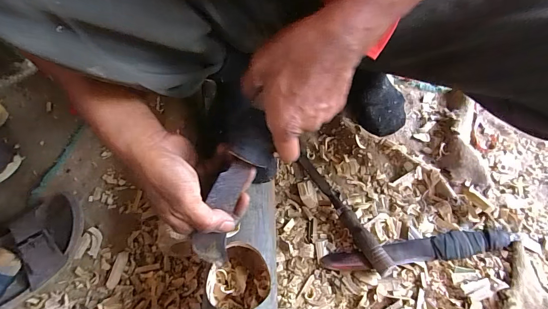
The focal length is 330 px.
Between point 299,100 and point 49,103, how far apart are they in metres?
0.569

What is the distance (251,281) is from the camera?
39.1 cm

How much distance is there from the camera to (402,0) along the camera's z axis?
0.263m

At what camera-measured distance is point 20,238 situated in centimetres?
43.4

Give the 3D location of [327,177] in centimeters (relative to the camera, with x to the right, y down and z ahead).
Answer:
(8.9, 3.7, 54.0)

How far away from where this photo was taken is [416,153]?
1.839 ft

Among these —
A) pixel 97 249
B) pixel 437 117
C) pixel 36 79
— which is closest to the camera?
pixel 97 249

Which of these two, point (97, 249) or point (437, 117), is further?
point (437, 117)

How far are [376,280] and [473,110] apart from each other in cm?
36.3

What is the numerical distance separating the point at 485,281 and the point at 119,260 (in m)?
0.502

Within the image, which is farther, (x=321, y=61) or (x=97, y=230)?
(x=97, y=230)

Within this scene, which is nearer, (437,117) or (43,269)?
(43,269)

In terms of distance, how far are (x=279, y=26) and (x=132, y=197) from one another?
0.354 meters

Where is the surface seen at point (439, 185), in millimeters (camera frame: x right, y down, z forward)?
(259, 49, 514)

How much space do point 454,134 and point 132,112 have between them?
19.70 inches

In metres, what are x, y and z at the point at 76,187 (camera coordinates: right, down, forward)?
(-0.325, 0.054, 0.539)

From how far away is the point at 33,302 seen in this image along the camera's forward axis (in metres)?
0.441

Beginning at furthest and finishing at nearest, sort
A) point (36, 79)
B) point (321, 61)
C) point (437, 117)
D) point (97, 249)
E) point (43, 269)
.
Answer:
point (36, 79) > point (437, 117) > point (97, 249) > point (43, 269) > point (321, 61)

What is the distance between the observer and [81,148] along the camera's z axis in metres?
0.579

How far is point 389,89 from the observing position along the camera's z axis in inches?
23.67

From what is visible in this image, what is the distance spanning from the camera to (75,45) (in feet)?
0.740

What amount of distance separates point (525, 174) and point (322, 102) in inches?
17.01

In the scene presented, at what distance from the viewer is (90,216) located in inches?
20.25
